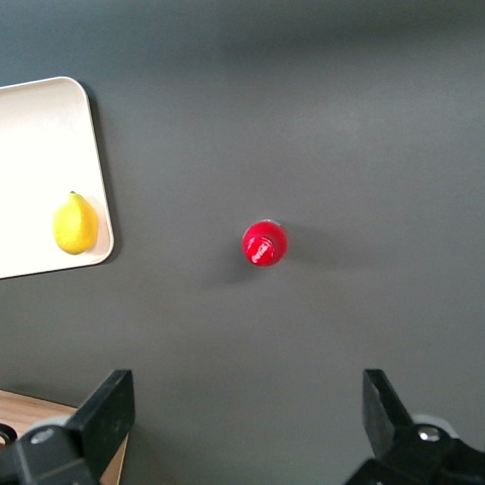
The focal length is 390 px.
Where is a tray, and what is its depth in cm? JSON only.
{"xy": [17, 143], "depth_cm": 55.2}
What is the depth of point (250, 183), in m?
0.551
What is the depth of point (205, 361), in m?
0.572
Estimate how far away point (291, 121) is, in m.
0.543
